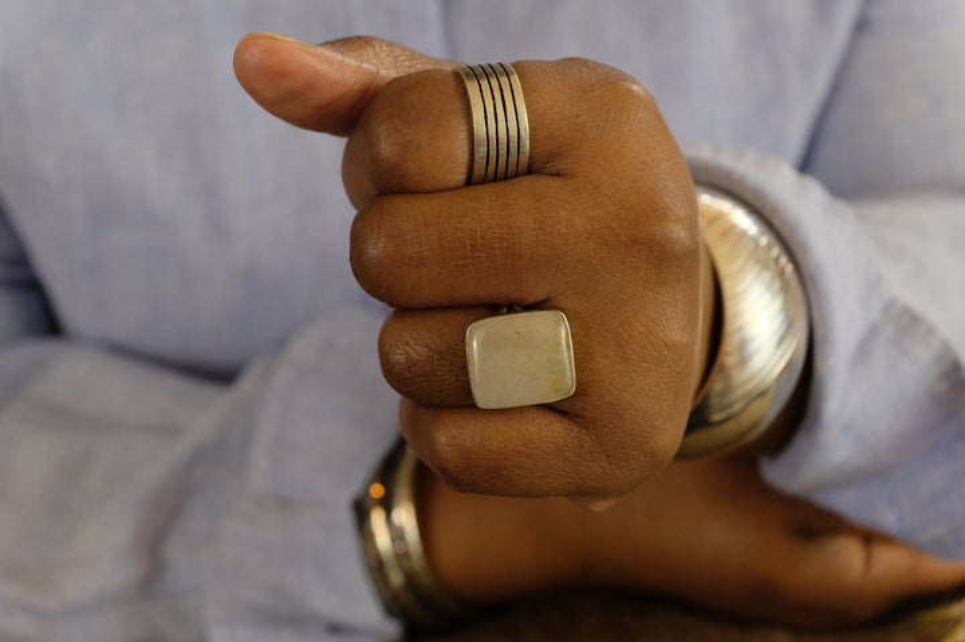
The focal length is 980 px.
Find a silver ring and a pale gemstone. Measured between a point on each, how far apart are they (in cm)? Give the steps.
Silver ring: at (496, 122), depth ≈ 16.7 cm
Pale gemstone: at (520, 359), depth ≈ 16.5 cm
Gap in the image plane ≈ 4.1 cm
Depth gap = 16.7 - 16.5 = 0.2 cm
Total distance = √(gap in the image plane² + depth gap²) = √(4.1² + 0.2²) = 4.1 cm
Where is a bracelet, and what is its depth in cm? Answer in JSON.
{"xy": [747, 330], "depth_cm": 23.3}
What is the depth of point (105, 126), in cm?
28.4
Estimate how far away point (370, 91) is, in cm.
17.8
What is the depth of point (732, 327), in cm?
23.1
